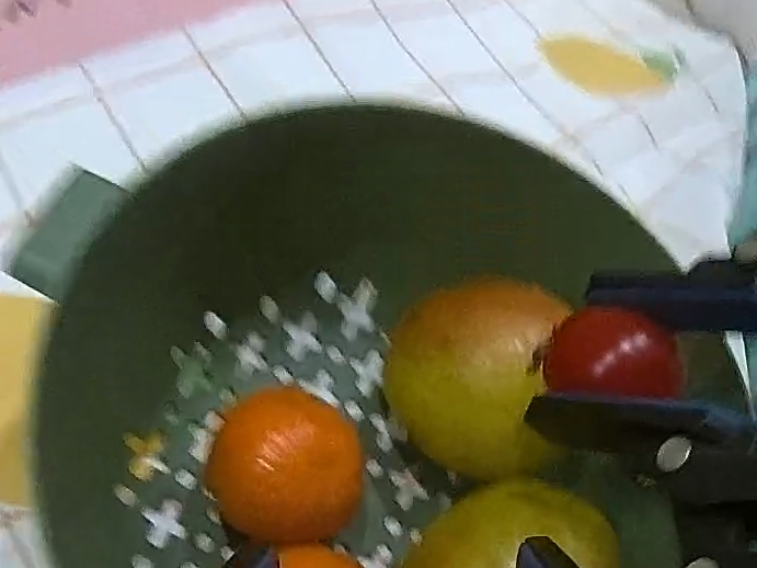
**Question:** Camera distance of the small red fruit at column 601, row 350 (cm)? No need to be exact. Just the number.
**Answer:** 19

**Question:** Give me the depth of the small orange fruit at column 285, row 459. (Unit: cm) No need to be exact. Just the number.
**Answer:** 21

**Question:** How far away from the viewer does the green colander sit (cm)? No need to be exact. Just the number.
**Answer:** 25

